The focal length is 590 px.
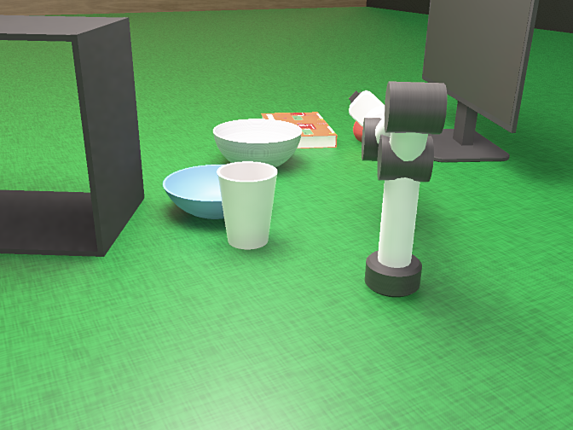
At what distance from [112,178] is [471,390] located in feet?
1.781

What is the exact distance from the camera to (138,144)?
0.951 meters

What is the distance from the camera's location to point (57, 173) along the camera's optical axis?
1101 mm

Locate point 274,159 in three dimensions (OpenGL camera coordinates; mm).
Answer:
(-23, 103, -1091)

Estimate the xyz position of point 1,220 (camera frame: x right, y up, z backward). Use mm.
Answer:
(-429, -8, -886)

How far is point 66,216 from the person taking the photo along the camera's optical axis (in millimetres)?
904

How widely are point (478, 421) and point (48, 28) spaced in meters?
0.664

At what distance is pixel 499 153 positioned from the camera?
48.35 inches

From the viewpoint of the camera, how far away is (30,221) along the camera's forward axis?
2.903ft

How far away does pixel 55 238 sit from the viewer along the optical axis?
32.82 inches

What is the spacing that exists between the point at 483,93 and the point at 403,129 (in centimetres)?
60.4

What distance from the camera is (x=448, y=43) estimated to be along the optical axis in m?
1.304

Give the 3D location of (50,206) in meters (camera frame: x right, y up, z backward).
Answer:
(-0.374, 0.013, -0.937)

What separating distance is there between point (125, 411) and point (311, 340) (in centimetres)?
20.4

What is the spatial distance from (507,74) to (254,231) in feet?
1.831

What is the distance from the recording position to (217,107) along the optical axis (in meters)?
1.604

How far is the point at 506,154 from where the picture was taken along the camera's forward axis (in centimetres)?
121.8

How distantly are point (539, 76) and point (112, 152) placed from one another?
1773 millimetres
